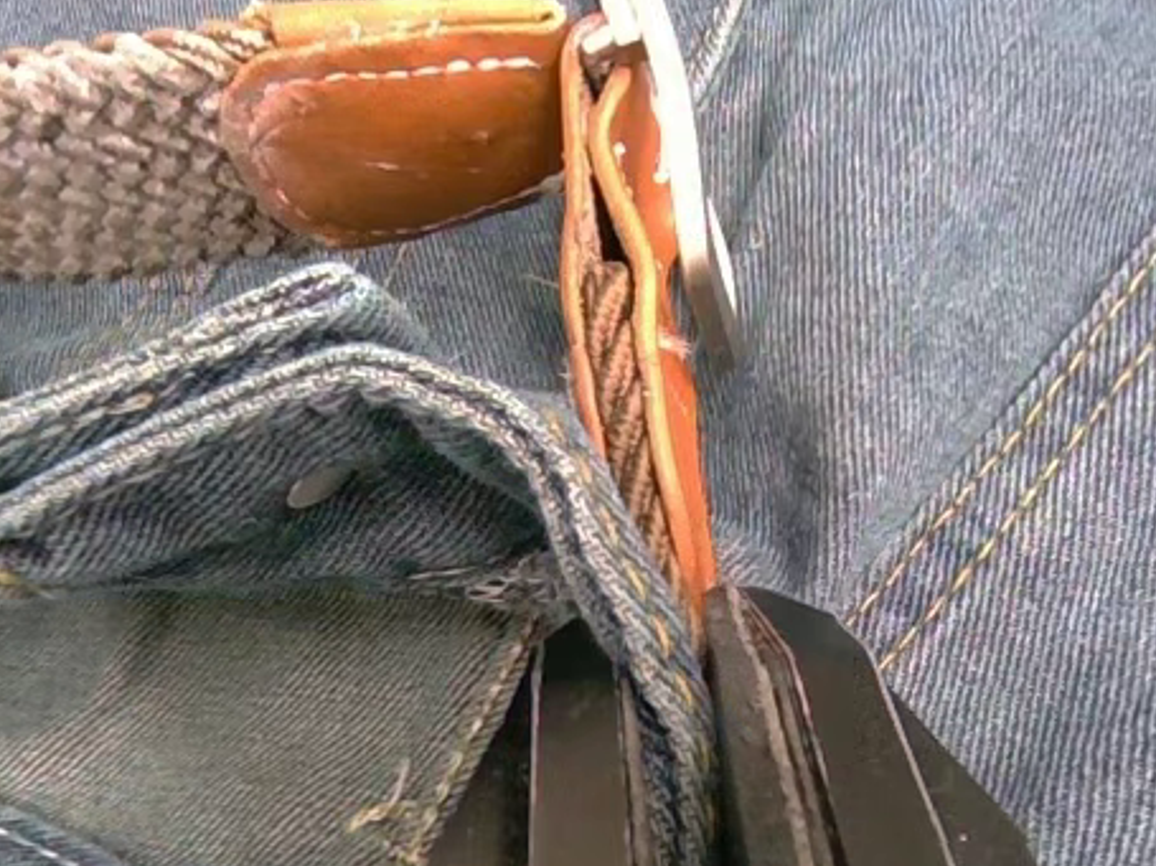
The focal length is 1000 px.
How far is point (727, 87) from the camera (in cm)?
12.9
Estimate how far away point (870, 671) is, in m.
0.073
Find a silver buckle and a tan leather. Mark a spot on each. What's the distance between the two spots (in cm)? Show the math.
Silver buckle: pixel (715, 316), depth ~ 10.2 cm
Tan leather: pixel (397, 120), depth ~ 9.6 cm
Gap in the image plane ~ 3.6 cm
Depth gap = 10.2 - 9.6 = 0.6 cm
Straight-line distance = sqrt(gap in the image plane**2 + depth gap**2) = sqrt(3.6**2 + 0.6**2) = 3.6 cm
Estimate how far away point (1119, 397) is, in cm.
10.3
